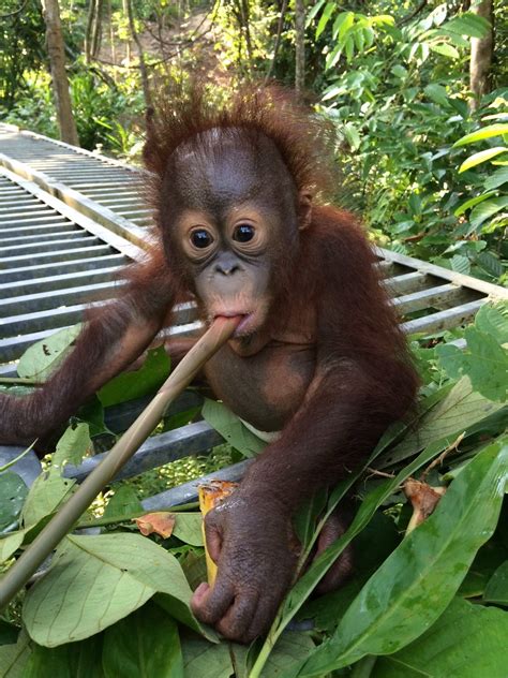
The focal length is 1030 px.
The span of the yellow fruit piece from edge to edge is twenty-five millimetres.
